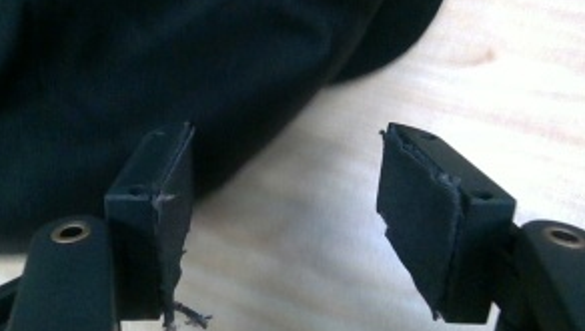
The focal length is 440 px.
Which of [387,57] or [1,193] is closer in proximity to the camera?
[1,193]

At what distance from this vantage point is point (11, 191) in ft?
0.450

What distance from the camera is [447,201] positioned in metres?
0.080

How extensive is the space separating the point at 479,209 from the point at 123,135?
12.3cm

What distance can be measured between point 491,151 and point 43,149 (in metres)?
0.172

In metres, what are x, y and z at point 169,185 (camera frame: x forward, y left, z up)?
(0.078, 0.023, -0.004)

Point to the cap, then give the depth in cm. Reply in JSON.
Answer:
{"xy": [99, 39], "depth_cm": 16.5}

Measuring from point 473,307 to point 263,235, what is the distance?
0.089 m

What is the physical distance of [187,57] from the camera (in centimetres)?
16.3

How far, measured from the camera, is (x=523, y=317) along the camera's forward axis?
0.239 ft

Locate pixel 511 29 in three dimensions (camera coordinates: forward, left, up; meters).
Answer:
(0.206, -0.099, 0.063)

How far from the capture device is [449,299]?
82mm

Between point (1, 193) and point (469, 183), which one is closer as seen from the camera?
point (469, 183)

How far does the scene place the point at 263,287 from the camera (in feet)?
0.505

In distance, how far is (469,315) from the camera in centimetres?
8.3

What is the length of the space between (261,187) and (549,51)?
0.143 meters

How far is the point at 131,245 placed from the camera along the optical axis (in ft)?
0.236

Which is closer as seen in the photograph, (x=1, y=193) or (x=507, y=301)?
(x=507, y=301)
